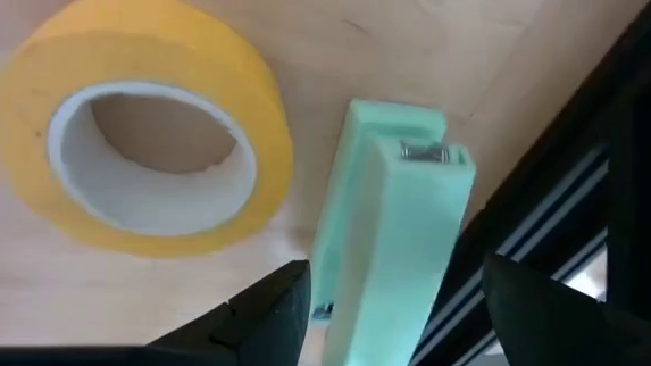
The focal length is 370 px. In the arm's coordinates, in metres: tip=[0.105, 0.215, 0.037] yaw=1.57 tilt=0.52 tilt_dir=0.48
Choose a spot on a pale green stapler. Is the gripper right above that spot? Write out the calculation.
Pale green stapler: at (387, 243)
Going straight down, the gripper lands at: (396, 268)
Error right in the image: about -0.002 m
Error up in the image: about 0.010 m
Image right, in the arm's axes = (cos(yaw), sin(yaw)) = (cos(1.57), sin(1.57)) = (0.001, 1.000)
Image up, in the arm's axes = (-sin(yaw), cos(yaw)) = (-1.000, 0.001)
Move = error right * image right + error up * image up = -0.002 * (0.001, 1.000) + 0.010 * (-1.000, 0.001) = (-0.010, -0.002) m
Goal = tip + move = (0.105, 0.215) + (-0.010, -0.002) = (0.095, 0.213) m
Distance to move = sqrt((-0.010)^2 + (-0.002)^2) = 0.010 m
Lined up (within 0.02 m)? 0.010 < 0.02, so yes
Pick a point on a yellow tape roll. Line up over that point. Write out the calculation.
Yellow tape roll: at (144, 126)
Going straight down, the gripper lands at: (396, 268)
Error right in the image: about -0.063 m
Error up in the image: about 0.032 m
Image right, in the arm's axes = (cos(yaw), sin(yaw)) = (cos(1.57), sin(1.57)) = (0.001, 1.000)
Image up, in the arm's axes = (-sin(yaw), cos(yaw)) = (-1.000, 0.001)
Move = error right * image right + error up * image up = -0.063 * (0.001, 1.000) + 0.032 * (-1.000, 0.001) = (-0.032, -0.063) m
Goal = tip + move = (0.105, 0.215) + (-0.032, -0.063) = (0.073, 0.152) m
Distance to move = sqrt((-0.032)^2 + (-0.063)^2) = 0.071 m
Lined up to begin with (within 0.02 m)? 0.071 >= 0.02, so no
